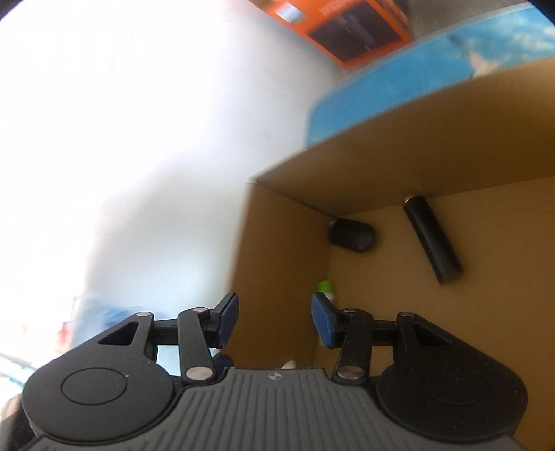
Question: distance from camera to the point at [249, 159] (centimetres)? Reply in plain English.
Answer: Roughly 89.6 centimeters.

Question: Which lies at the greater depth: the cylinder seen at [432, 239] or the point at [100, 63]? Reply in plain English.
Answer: Farther: the point at [100, 63]

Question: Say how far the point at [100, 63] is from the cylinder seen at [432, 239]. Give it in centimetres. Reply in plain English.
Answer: roughly 99.8 centimeters

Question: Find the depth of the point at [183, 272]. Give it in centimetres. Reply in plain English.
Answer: The camera is 76.7 centimeters from the point at [183, 272].

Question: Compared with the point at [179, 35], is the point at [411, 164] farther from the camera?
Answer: No.

